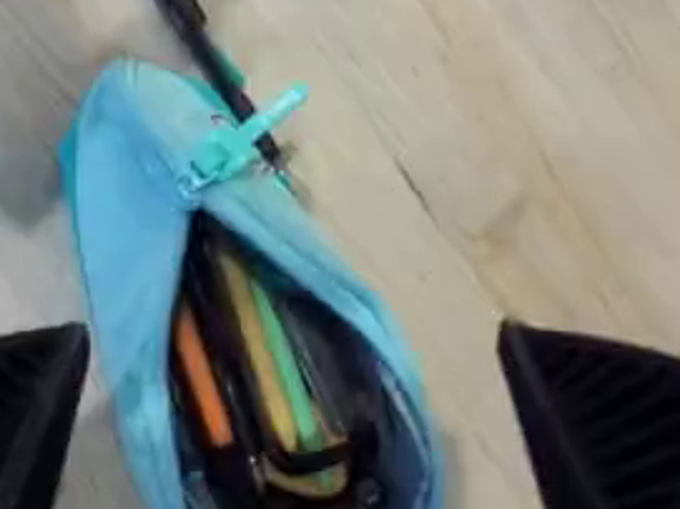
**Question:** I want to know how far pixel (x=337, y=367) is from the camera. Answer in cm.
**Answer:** Estimated at 39.8 cm.

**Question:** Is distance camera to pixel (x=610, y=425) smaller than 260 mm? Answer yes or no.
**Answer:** yes

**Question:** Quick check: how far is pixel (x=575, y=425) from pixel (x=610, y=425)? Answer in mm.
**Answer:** About 6 mm apart.

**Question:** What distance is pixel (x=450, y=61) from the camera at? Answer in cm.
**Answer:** Depth: 45.9 cm.

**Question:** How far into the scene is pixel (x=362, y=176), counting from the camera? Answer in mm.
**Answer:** Roughly 439 mm from the viewpoint.

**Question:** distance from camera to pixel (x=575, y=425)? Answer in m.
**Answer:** It's 0.150 m away.

